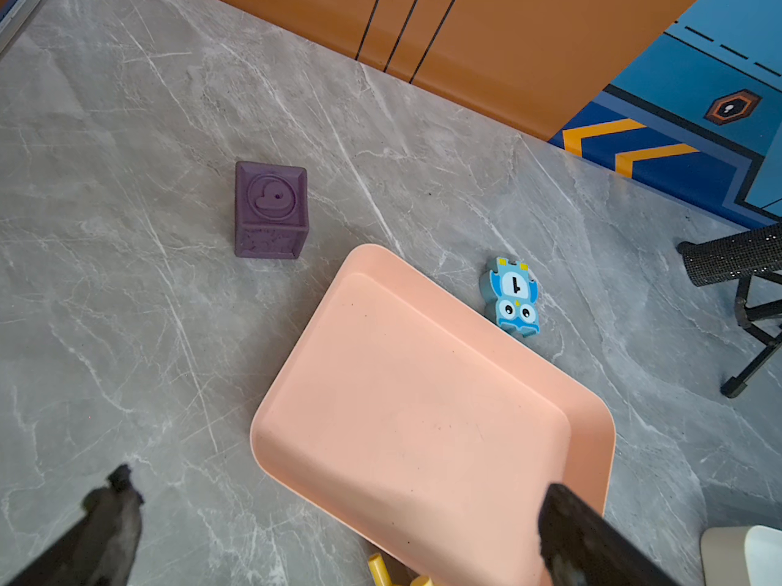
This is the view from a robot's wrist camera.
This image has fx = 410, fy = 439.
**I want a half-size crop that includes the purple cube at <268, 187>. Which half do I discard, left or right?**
right

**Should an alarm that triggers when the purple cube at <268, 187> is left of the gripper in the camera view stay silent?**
no

